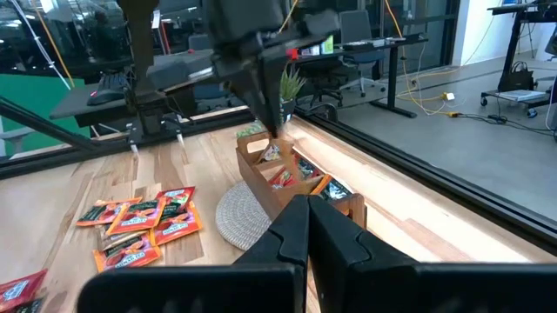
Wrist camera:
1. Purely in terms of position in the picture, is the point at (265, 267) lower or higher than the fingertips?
In the picture, the point at (265, 267) appears lower than the fingertips.
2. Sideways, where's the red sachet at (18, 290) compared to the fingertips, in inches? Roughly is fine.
Approximately 12 inches to the left.
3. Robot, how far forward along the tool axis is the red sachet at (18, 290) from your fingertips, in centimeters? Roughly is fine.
14 centimeters or so.
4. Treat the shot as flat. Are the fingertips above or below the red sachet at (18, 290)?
The fingertips appear above the red sachet at (18, 290) in the shot.
